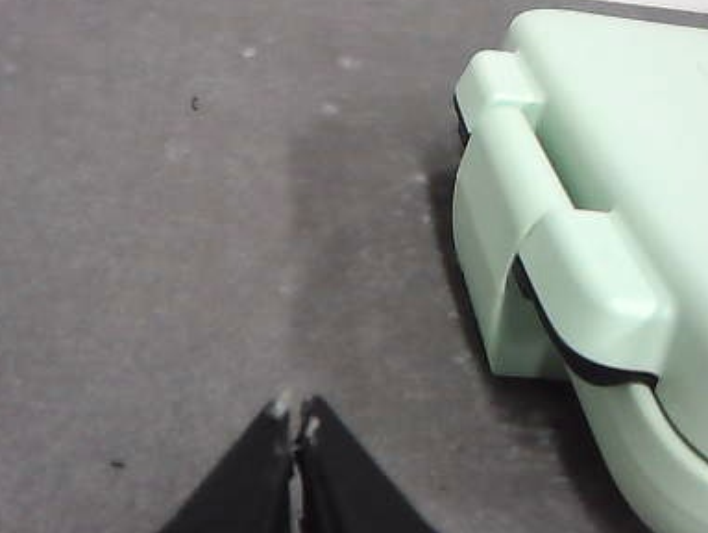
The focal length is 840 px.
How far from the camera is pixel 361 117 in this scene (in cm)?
46.9

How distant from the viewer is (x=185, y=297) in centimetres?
31.8

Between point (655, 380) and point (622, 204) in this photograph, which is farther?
point (622, 204)

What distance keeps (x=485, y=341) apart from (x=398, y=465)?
6.3cm

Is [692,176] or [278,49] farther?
[278,49]

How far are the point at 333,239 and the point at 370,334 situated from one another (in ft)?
0.20

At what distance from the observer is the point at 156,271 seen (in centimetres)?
32.7

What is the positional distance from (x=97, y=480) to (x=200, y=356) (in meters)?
0.06

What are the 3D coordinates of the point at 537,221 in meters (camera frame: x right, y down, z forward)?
(0.057, -0.014, 0.268)

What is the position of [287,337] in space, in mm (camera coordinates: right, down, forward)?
(-25, 26, 310)

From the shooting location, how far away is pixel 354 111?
472mm

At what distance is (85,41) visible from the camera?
0.49m

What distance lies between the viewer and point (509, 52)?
14.27 inches

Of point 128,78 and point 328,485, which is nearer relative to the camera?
point 328,485

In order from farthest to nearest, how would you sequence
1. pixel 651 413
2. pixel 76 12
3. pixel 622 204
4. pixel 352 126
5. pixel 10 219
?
pixel 76 12, pixel 352 126, pixel 10 219, pixel 622 204, pixel 651 413

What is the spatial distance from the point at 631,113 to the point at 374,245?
0.388ft

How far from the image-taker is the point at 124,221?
349 mm

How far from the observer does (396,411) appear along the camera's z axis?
0.29m

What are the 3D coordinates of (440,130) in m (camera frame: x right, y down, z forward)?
(0.049, -0.076, 0.472)

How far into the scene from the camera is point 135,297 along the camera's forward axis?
313mm

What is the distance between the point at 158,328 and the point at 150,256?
4.4 centimetres

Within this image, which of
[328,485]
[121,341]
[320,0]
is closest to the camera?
[328,485]

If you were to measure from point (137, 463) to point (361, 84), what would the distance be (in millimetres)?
311
